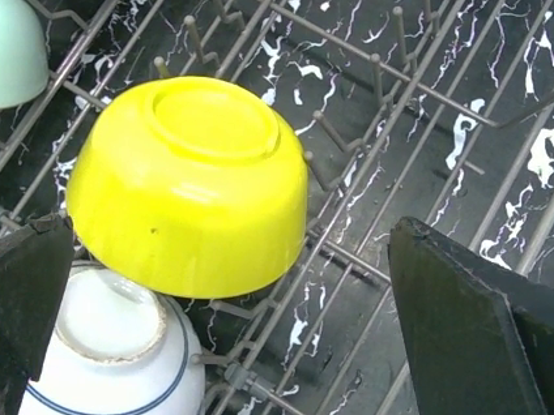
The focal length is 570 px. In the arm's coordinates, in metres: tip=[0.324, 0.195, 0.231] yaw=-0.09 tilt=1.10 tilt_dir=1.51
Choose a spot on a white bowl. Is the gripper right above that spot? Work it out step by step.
White bowl: pixel (110, 407)
Where the gripper would land: (245, 250)
Gap right in the image ≈ -0.050 m
Gap up in the image ≈ -0.058 m
Image right, in the arm's axes = (cos(yaw), sin(yaw)) = (cos(-0.09), sin(-0.09)) = (0.996, -0.090)
Image up, in the arm's axes = (-sin(yaw), cos(yaw)) = (0.090, 0.996)
Move = gap right * image right + gap up * image up = -0.050 * (0.996, -0.090) + (-0.058) * (0.090, 0.996) = (-0.055, -0.053) m
Target = tip + move = (0.324, 0.195) + (-0.055, -0.053) = (0.269, 0.142) m
Distance to move = sqrt((-0.055)^2 + (-0.053)^2) = 0.076 m
Lined up (within 0.02 m)? 0.076 >= 0.02, so no
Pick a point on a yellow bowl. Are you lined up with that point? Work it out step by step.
Yellow bowl: pixel (187, 189)
Where the gripper would land: (245, 250)
Gap right in the image ≈ -0.021 m
Gap up in the image ≈ 0.022 m
Image right, in the arm's axes = (cos(yaw), sin(yaw)) = (cos(-0.09), sin(-0.09)) = (0.996, -0.090)
Image up, in the arm's axes = (-sin(yaw), cos(yaw)) = (0.090, 0.996)
Move = gap right * image right + gap up * image up = -0.021 * (0.996, -0.090) + 0.022 * (0.090, 0.996) = (-0.019, 0.024) m
Target = tip + move = (0.324, 0.195) + (-0.019, 0.024) = (0.305, 0.219) m
Distance to move = sqrt((-0.019)^2 + 0.024^2) = 0.031 m
Lined up (within 0.02 m)? 0.031 >= 0.02, so no
